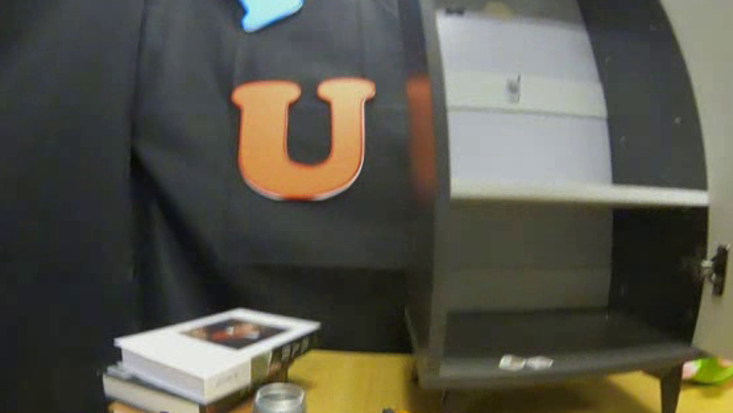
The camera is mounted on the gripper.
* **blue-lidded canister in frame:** False
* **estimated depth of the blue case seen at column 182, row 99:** Not in this picture
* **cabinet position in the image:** column 549, row 152
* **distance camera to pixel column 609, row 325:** 0.504 meters
